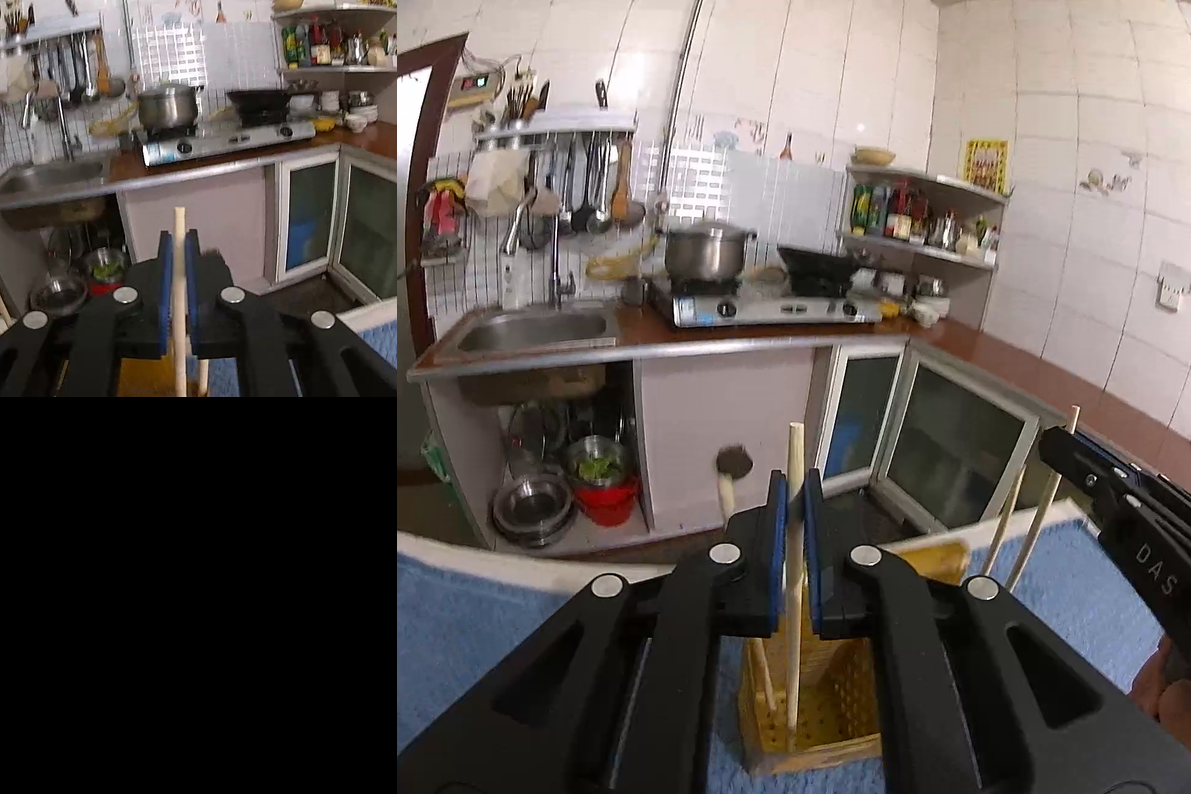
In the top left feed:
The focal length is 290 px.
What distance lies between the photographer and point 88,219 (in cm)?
106.0

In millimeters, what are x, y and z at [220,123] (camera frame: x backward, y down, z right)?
(-1291, -336, 100)

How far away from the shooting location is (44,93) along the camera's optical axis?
1.06m

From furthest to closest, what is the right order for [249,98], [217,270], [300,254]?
[300,254] → [249,98] → [217,270]

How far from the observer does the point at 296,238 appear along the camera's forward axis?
1.26m

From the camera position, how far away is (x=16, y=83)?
42.56 inches

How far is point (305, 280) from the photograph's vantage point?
141.3 cm

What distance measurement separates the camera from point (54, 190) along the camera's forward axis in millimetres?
921

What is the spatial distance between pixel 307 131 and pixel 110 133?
92.8 centimetres

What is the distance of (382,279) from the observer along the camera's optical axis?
1.02 m

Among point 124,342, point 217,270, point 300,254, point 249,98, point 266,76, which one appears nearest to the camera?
point 124,342

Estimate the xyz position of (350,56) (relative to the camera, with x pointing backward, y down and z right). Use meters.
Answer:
(-1.227, -0.697, 0.802)

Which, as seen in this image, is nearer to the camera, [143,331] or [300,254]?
[143,331]

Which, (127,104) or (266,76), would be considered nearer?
(127,104)

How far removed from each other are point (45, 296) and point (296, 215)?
1178mm

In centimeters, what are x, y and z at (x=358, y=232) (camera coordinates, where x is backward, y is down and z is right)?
(-114.8, 16.9, 70.5)

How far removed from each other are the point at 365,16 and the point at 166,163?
4.578 ft

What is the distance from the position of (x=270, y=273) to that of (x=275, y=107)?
756 millimetres

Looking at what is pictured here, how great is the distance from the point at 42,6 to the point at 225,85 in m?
1.08

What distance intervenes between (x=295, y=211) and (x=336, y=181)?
23.2cm

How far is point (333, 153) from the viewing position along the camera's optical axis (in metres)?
1.13

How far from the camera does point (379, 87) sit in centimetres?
137.0
